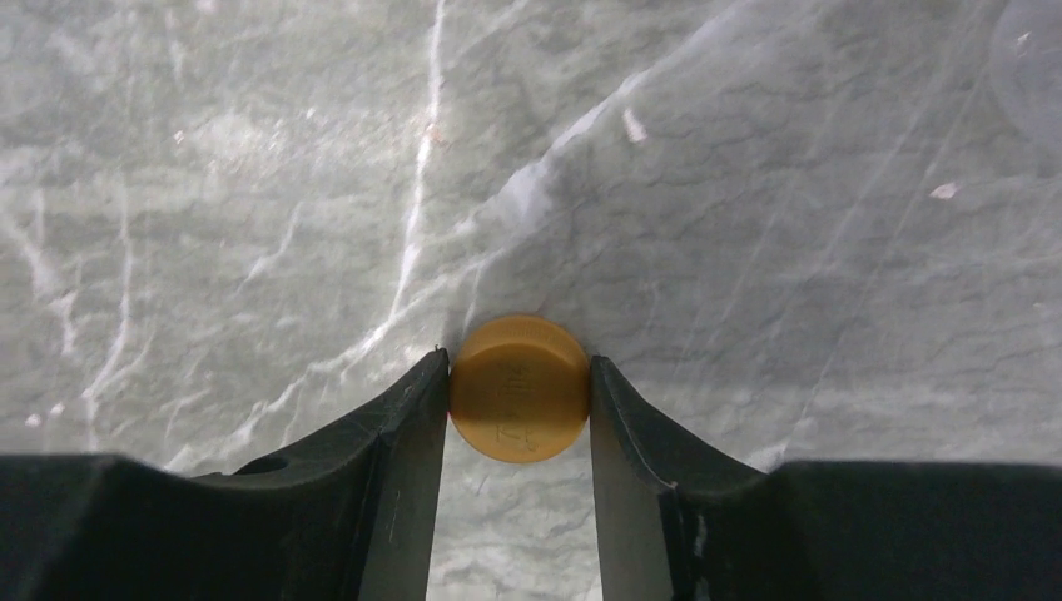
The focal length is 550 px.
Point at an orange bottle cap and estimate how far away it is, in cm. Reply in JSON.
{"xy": [519, 388], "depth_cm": 13.7}
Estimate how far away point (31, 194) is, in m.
0.146
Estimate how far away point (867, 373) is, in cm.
14.9
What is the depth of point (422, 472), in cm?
10.4
